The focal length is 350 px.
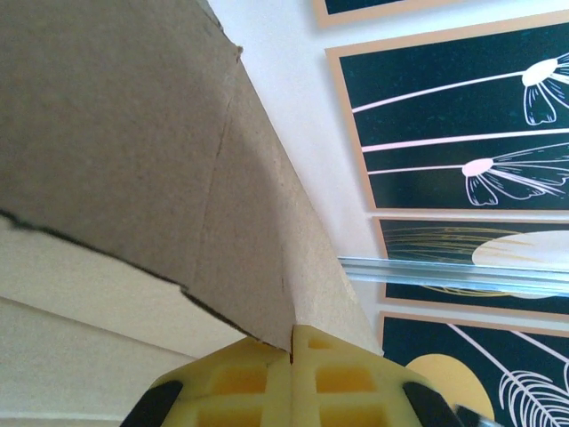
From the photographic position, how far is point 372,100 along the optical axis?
0.36m

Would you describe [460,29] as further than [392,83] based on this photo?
No

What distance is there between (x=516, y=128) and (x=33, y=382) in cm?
44.9

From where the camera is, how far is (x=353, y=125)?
0.40 metres

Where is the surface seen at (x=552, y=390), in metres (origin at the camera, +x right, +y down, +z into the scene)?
(0.489, 0.317, 0.633)

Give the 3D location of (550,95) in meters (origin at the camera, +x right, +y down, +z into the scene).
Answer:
(0.243, -0.109, 0.316)

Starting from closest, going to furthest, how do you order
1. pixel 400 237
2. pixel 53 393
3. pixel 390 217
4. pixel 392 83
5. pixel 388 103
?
pixel 53 393
pixel 392 83
pixel 388 103
pixel 390 217
pixel 400 237

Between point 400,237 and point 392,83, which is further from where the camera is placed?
point 400,237

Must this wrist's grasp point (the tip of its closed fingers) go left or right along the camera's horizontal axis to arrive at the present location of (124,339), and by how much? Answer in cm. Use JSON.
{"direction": "left", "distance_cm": 10.9}

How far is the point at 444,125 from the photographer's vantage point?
37.6cm

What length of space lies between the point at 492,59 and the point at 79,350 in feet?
1.23

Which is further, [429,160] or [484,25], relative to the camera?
[429,160]

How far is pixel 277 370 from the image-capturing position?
0.07m

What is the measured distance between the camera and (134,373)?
0.799ft

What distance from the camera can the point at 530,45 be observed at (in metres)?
0.28

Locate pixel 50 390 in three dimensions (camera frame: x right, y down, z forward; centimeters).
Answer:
(-12.8, 9.6, 19.2)

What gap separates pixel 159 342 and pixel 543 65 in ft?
1.25

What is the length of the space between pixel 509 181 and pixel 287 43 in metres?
0.33

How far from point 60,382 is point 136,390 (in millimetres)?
60

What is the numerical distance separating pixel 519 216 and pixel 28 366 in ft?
1.96

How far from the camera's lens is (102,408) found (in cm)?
22.1

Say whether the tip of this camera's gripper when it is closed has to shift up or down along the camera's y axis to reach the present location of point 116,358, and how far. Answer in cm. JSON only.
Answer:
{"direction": "down", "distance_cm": 6.0}

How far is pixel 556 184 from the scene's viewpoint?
0.43 meters

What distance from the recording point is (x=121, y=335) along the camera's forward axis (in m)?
0.23

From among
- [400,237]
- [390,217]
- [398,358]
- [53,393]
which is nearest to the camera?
[53,393]

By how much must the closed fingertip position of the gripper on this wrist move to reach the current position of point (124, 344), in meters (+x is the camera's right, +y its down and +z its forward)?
(-0.109, 0.053, 0.142)

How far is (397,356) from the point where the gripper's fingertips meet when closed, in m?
0.73
